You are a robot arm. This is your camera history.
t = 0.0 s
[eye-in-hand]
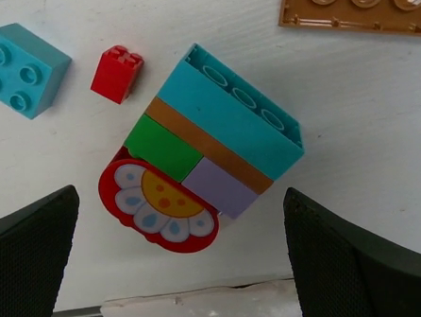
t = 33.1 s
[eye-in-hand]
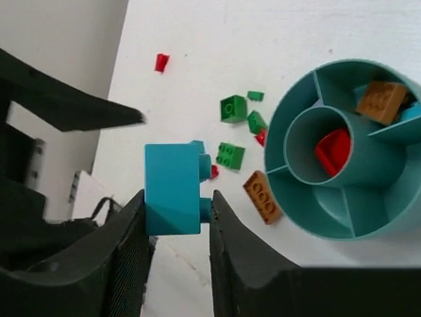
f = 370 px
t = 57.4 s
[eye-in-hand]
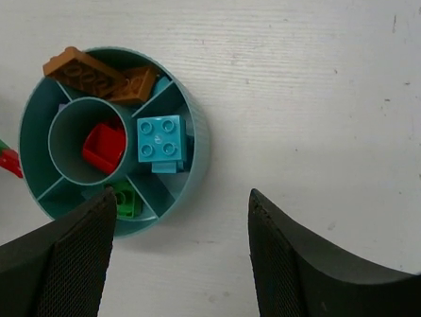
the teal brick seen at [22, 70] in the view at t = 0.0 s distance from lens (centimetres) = 16.7
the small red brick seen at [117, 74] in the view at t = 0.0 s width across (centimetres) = 1.8
